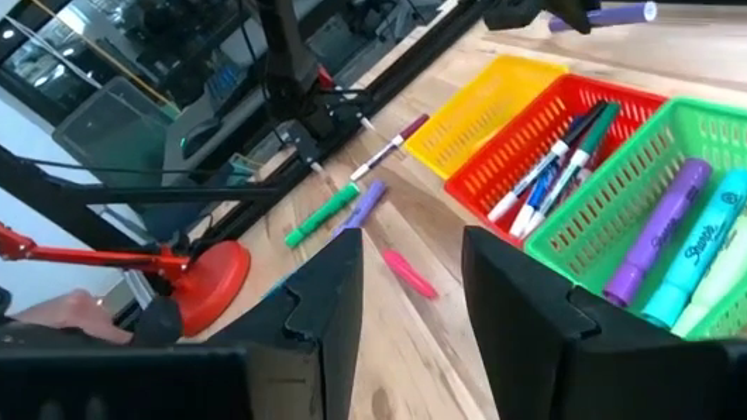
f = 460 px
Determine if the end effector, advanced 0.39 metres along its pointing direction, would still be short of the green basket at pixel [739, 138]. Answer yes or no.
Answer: No.
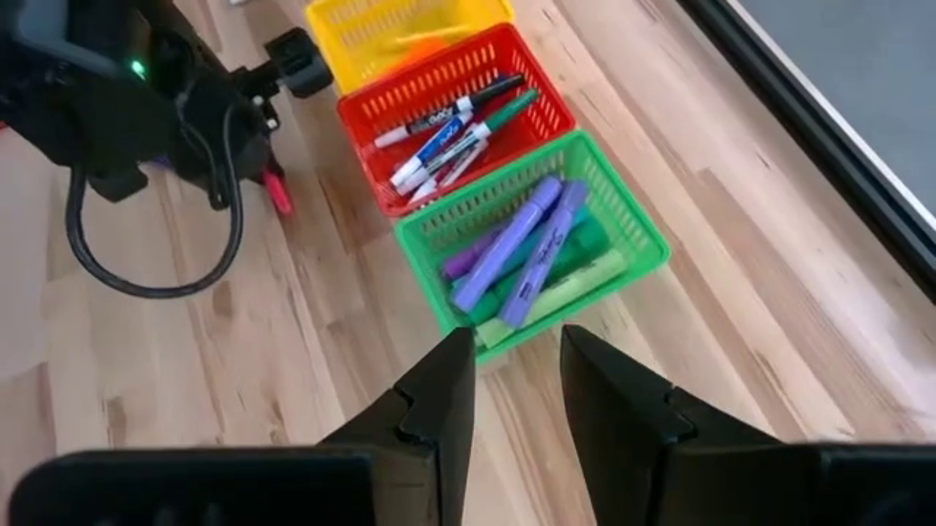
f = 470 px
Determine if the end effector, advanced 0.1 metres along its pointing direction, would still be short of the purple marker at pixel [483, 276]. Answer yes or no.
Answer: Yes.
